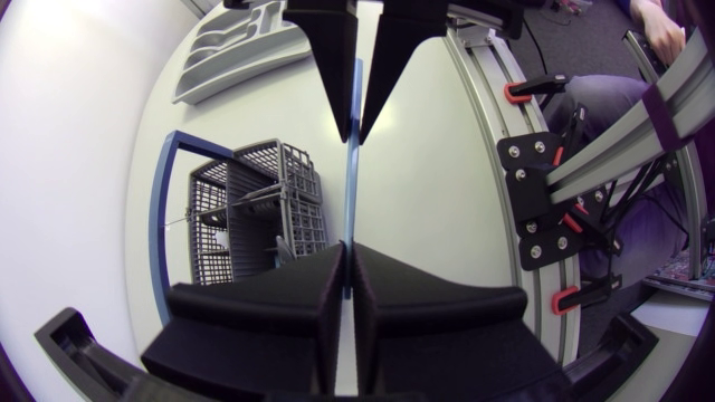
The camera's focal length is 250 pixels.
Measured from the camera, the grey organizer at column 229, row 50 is forty-five centimetres away.
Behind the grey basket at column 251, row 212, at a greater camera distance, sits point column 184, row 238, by fourteen centimetres.
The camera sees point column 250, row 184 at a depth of thirty-one centimetres.
